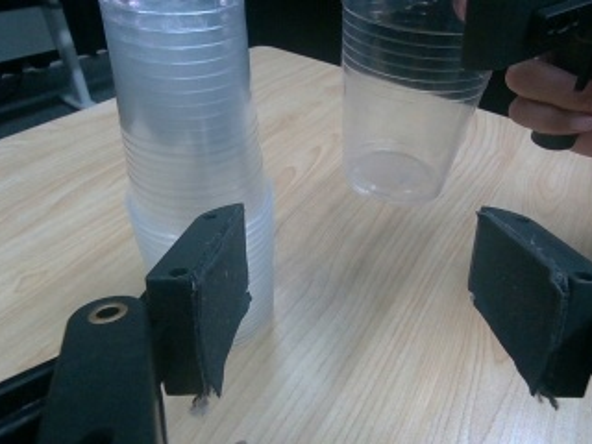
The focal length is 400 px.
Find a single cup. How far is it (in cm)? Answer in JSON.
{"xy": [404, 111], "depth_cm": 15.3}
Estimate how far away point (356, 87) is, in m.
0.159
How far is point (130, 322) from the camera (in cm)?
6.6
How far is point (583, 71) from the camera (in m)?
0.160
